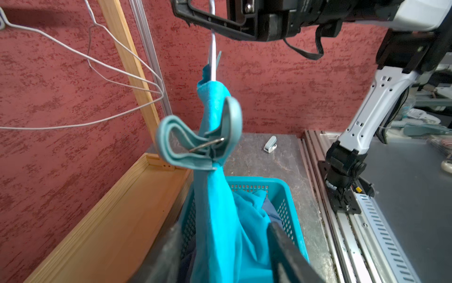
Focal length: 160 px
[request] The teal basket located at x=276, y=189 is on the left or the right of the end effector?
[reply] right
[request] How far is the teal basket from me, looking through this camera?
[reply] about 43.3 cm
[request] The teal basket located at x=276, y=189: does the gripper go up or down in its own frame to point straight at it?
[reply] down
